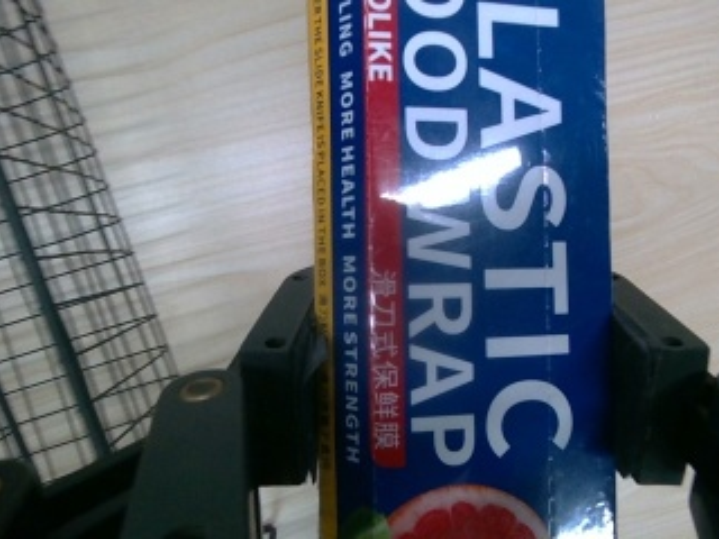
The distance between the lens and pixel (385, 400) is 7.7cm.
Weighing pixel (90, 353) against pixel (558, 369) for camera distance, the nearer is pixel (558, 369).
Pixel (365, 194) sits 7.8cm from the camera.
